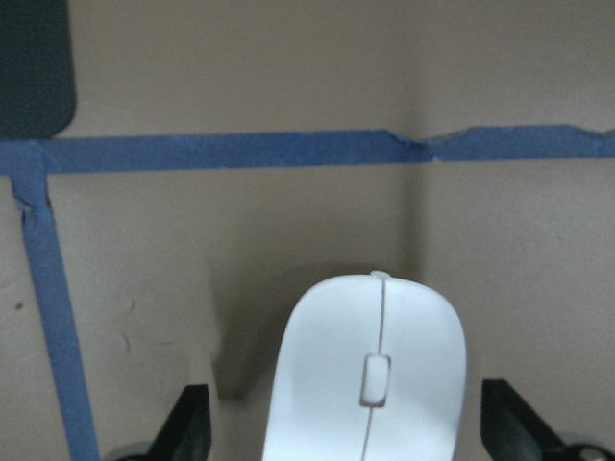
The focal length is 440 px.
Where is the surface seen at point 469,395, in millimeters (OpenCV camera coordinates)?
(54, 58, 154)

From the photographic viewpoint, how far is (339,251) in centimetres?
13.6

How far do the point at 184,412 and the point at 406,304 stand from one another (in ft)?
0.229

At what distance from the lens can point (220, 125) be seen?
0.405 ft

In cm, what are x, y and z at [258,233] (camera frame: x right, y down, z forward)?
(-1.7, 0.2, 13.3)

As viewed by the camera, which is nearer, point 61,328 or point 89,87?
point 89,87

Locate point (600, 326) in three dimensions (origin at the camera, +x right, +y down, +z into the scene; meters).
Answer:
(0.096, 0.033, 0.148)

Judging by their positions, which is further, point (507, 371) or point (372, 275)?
point (507, 371)

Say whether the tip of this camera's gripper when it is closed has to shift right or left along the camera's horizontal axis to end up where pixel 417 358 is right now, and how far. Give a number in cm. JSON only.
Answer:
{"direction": "right", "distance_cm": 1.9}

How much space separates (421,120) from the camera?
12.6 cm

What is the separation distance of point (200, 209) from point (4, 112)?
0.190 feet

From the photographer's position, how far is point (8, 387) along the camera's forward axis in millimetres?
145

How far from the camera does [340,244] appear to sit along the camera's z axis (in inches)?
5.33

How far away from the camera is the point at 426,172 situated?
13.0cm

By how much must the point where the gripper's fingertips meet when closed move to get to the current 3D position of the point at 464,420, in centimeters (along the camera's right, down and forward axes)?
(4.3, 0.8, -0.3)

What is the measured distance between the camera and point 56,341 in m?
0.140

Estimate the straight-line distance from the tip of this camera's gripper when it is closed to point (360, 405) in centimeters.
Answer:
3.5

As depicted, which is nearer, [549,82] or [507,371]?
[549,82]

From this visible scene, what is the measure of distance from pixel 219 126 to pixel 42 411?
11.4 centimetres

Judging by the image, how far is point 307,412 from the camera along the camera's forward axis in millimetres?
126

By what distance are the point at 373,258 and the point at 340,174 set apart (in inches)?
1.12

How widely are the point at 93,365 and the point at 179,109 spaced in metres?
0.087

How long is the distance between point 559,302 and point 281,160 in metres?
0.101

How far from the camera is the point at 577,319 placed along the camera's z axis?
5.78 inches
